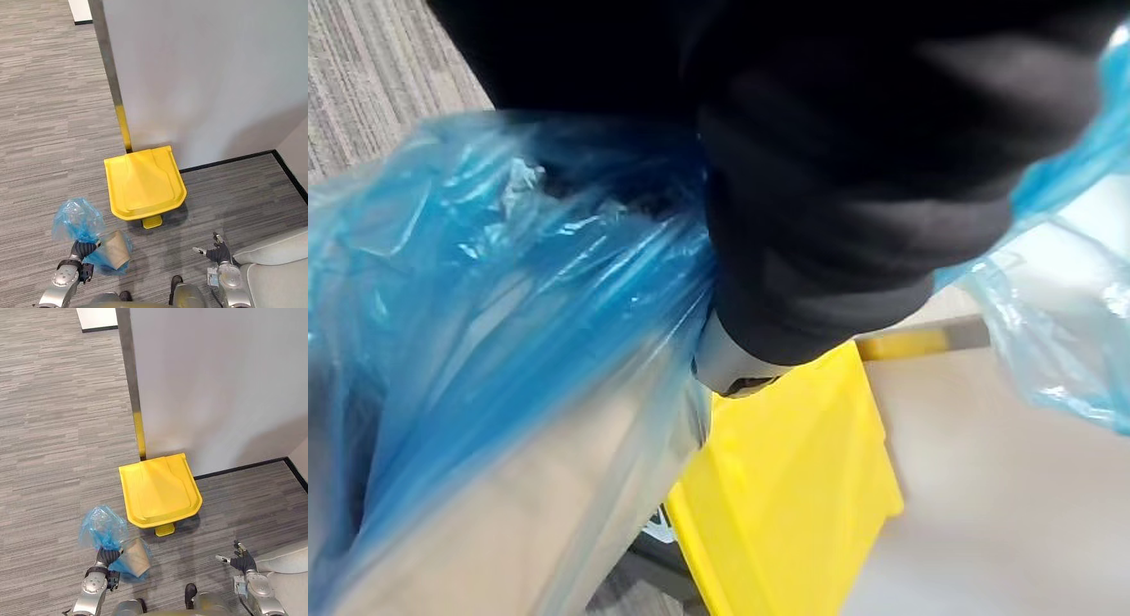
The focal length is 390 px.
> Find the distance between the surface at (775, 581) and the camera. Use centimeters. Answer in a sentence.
I'd say 32.6 centimeters.
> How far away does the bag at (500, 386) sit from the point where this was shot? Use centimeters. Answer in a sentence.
The depth is 10.9 centimeters.
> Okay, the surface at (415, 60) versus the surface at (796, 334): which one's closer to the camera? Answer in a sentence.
The surface at (796, 334) sits closer.
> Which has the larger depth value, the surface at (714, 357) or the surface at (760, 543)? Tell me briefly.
Probably the surface at (760, 543).
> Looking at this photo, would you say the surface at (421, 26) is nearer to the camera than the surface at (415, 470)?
No.
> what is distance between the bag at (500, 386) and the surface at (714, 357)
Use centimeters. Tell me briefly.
Roughly 6.3 centimeters in a straight line.
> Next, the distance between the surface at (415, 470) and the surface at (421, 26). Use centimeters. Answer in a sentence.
It's about 75.9 centimeters.
